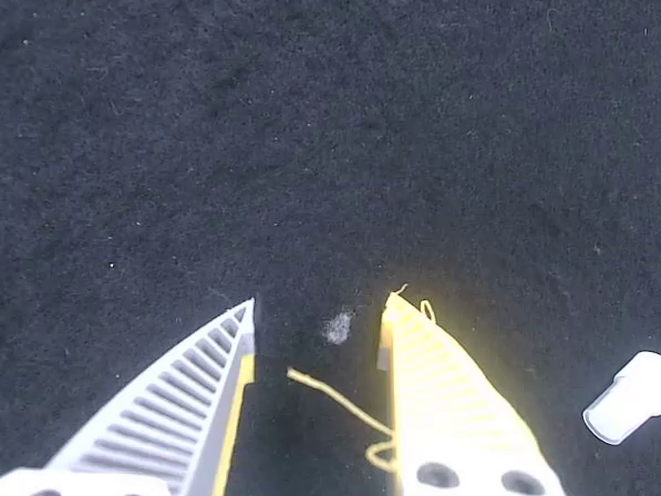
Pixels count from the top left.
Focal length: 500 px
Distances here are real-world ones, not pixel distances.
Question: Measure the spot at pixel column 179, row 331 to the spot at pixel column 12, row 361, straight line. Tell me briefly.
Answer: Straight line: 4.5 cm.

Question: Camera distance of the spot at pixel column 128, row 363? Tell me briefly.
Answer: Estimated at 14.9 cm.

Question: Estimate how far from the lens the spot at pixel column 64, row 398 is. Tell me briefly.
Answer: The depth is 14.2 cm.

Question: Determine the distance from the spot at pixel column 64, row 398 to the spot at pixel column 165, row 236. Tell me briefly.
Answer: I'd say 5.4 cm.

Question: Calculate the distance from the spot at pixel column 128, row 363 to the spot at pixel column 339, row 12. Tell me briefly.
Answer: The distance is about 14.2 cm.

